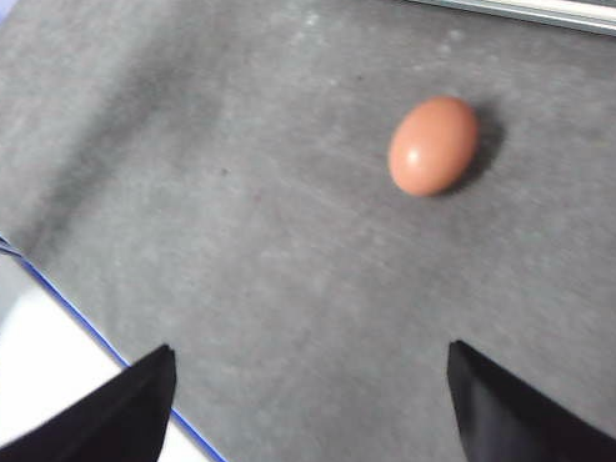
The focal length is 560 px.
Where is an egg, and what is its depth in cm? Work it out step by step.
Position in the image: (432, 145)
Endpoints: (401, 187), (465, 103)
Span in the image = √((465 - 401)² + (187 - 103)²) = 106 px
Real span ≈ 5.8 cm
Depth = focal length × real span / span in the image = 560 × 5.8 / 106 = 30.6 cm
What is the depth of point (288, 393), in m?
0.331
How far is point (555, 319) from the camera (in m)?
0.273
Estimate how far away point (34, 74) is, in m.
0.636
